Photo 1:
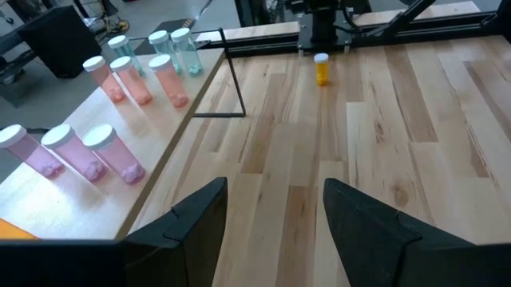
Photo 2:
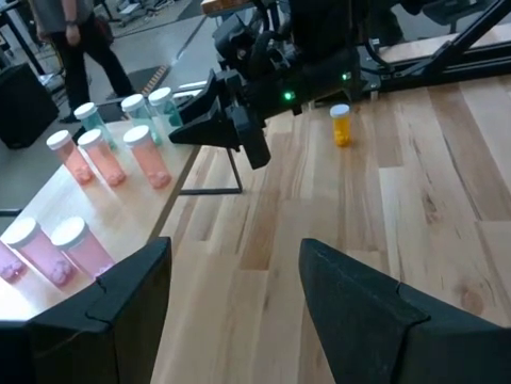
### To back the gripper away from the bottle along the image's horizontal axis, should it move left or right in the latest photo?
Right.

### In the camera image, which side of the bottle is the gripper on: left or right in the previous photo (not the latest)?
Right.

